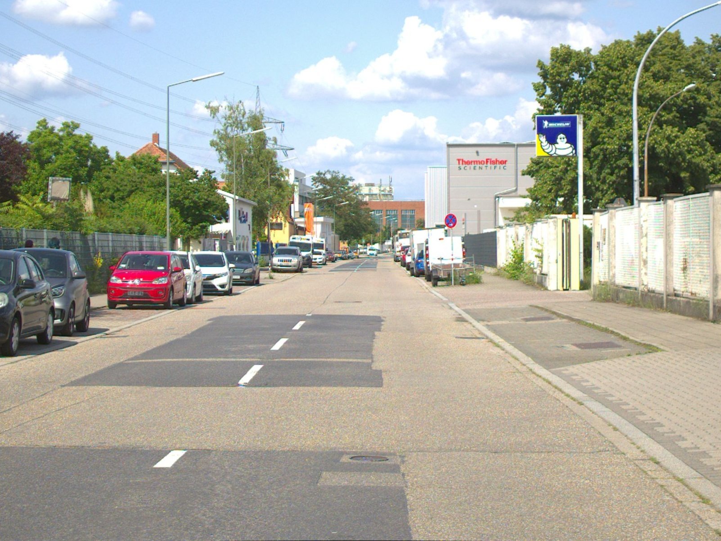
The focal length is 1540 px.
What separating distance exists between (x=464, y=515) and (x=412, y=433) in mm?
3702

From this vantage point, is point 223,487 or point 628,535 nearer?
point 628,535

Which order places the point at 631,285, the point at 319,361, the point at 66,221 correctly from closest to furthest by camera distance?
the point at 319,361 → the point at 631,285 → the point at 66,221

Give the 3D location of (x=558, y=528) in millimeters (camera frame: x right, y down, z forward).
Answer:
(1081, 1397, 8448)

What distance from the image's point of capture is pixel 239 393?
15534 mm

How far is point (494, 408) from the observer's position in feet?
47.3

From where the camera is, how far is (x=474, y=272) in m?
61.1

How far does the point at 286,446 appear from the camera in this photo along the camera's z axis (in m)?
11.8

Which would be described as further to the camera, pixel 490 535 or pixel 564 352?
pixel 564 352

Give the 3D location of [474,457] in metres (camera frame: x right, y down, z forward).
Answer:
(0.83, 1.34, 11.17)

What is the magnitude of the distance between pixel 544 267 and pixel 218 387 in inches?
1664

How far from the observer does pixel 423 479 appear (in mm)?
10134

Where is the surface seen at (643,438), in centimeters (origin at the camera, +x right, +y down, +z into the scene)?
(222, 131, 1216)

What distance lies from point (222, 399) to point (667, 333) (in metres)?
11.2

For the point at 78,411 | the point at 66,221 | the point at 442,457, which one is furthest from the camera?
the point at 66,221

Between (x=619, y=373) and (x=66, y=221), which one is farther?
(x=66, y=221)

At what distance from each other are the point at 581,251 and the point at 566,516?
149 feet

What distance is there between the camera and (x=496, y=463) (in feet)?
35.9

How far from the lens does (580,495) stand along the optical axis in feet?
31.4

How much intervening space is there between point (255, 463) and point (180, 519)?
228cm

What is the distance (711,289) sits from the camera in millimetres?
29073

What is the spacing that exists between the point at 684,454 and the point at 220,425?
392cm

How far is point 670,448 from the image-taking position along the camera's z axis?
1156cm
